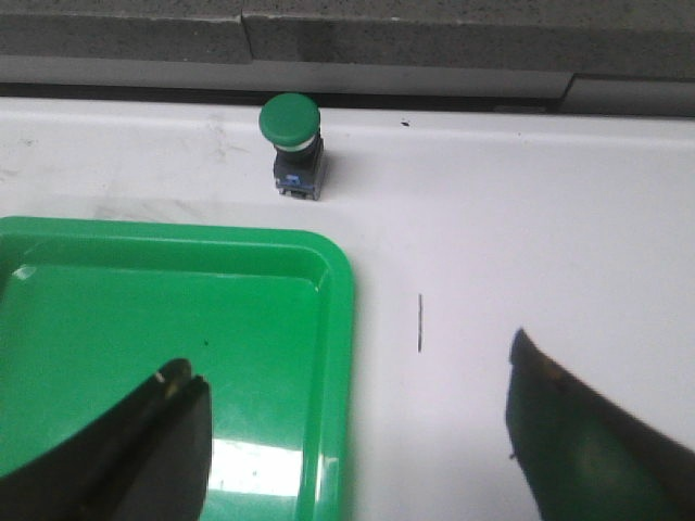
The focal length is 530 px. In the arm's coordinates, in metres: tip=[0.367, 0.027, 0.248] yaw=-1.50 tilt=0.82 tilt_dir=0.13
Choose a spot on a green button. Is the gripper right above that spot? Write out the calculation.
Green button: pixel (290, 118)
Spot straight below the gripper: (379, 469)
Offset right in the picture ≈ -0.046 m
Offset up in the picture ≈ 0.196 m
Picture right, in the arm's axes = (cos(yaw), sin(yaw)) = (cos(-1.50), sin(-1.50)) = (0.071, -0.997)
Picture up, in the arm's axes = (-sin(yaw), cos(yaw)) = (0.997, 0.071)
Move = offset right × picture right + offset up × picture up = -0.046 × (0.071, -0.997) + 0.196 × (0.997, 0.071) = (0.192, 0.060) m
New position = tip + move = (0.367, 0.027) + (0.192, 0.060) = (0.559, 0.087) m
Distance to move = √(0.192² + 0.060²) = 0.201 m
Lined up (within 0.02 m)? 0.201 ≥ 0.02, so no
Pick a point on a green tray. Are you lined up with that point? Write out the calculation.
Green tray: pixel (104, 301)
Spot straight below the gripper: (379, 469)
Offset right in the picture ≈ -0.180 m
Offset up in the picture ≈ 0.107 m
Picture right, in the arm's axes = (cos(yaw), sin(yaw)) = (cos(-1.50), sin(-1.50)) = (0.071, -0.997)
Picture up, in the arm's axes = (-sin(yaw), cos(yaw)) = (0.997, 0.071)
Move = offset right × picture right + offset up × picture up = -0.180 × (0.071, -0.997) + 0.107 × (0.997, 0.071) = (0.094, 0.187) m
New position = tip + move = (0.367, 0.027) + (0.094, 0.187) = (0.461, 0.214) m
Distance to move = √(0.094² + 0.187²) = 0.209 m
Lined up (within 0.02 m)? 0.209 ≥ 0.02, so no
